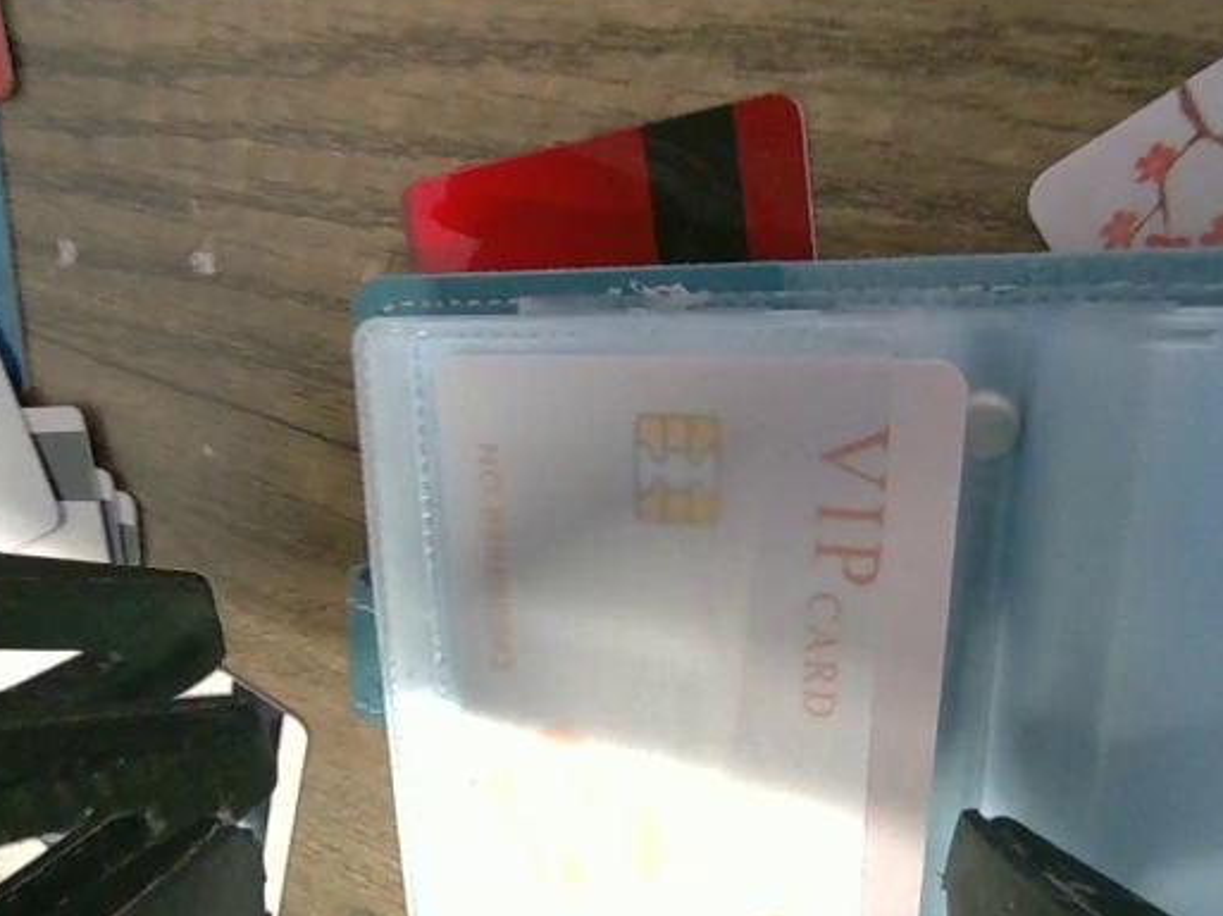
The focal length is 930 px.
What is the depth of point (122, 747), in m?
0.10
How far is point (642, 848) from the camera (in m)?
0.11
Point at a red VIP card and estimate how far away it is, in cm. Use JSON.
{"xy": [706, 187], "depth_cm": 10.3}
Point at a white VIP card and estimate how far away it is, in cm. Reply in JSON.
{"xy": [697, 549], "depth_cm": 9.6}
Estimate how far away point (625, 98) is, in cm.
10.5
